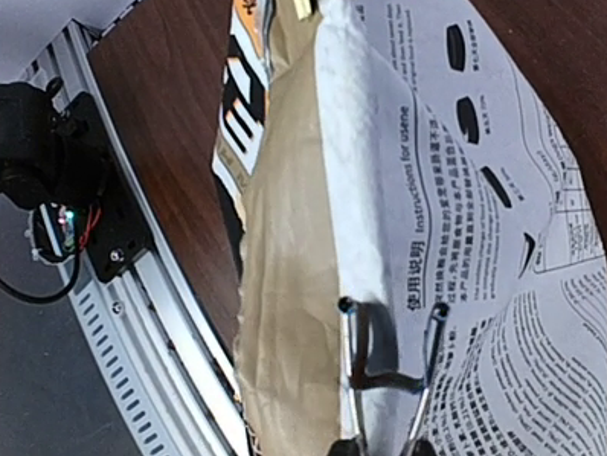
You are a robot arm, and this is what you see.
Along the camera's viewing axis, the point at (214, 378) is 0.400 m out.
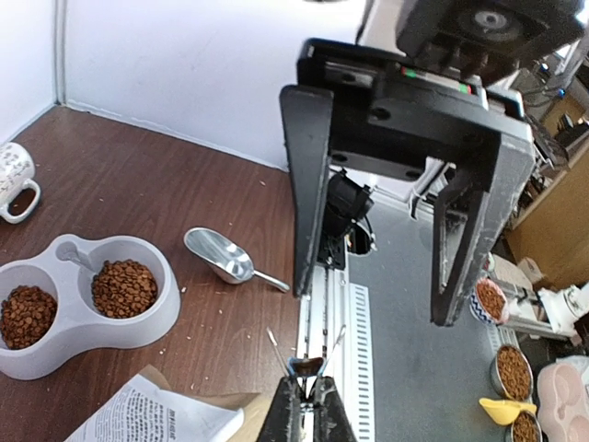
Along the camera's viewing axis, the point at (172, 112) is 0.674 m out.
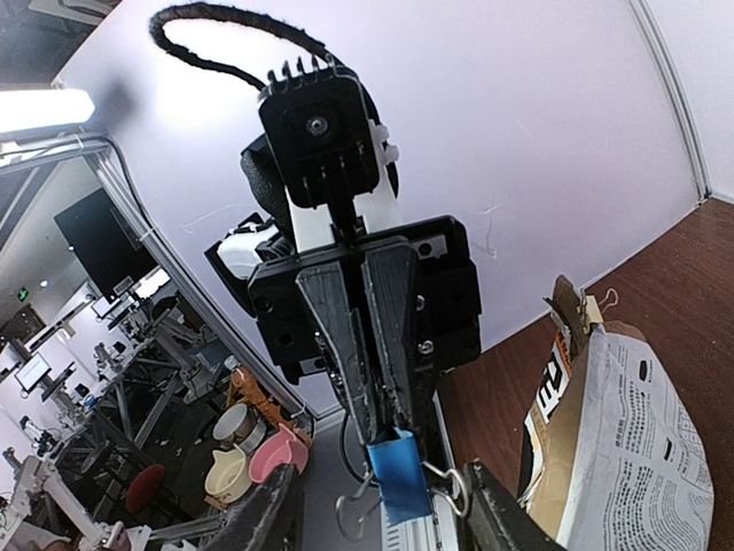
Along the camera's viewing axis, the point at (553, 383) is 0.293 m out.
